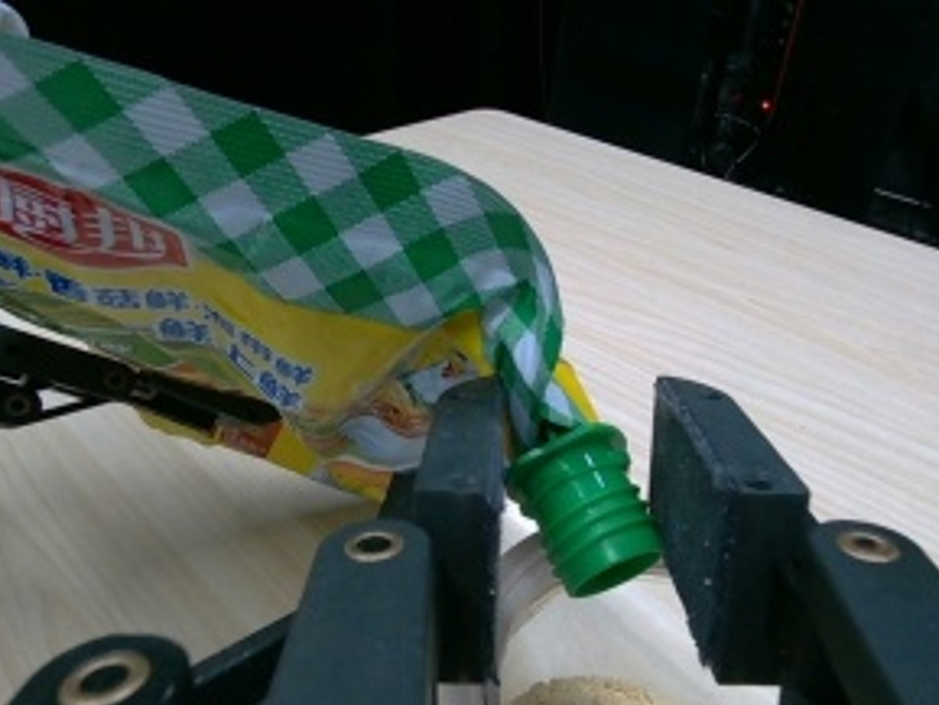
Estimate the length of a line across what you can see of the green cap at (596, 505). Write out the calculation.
Real size ~ 1.5 cm
Endpoints: (542, 532), (635, 486)
Apparent size = sqrt((635 - 542)**2 + (532 - 486)**2) = 104 px
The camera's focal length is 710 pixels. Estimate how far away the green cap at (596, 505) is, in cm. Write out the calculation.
Distance from the camera = focal length * real size / apparent size = 710 * 1.5 / 104 = 10.2 cm
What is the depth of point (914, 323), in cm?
40.5
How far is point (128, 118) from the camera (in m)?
0.087
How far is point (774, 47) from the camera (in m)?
1.876
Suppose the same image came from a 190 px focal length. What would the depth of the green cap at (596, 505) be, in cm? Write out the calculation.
Distance from the camera = focal length * real size / apparent size = 190 * 1.5 / 104 = 2.7 cm
